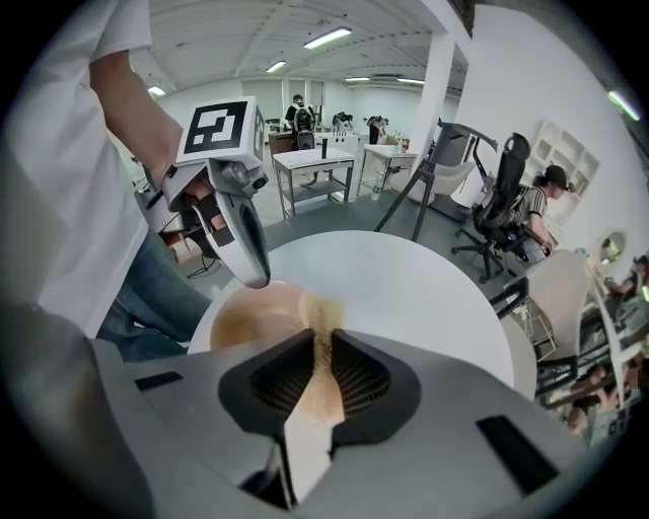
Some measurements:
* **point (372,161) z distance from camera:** 188 centimeters
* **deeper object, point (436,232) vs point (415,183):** point (436,232)
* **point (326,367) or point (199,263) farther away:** point (199,263)
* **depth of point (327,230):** 136 centimeters
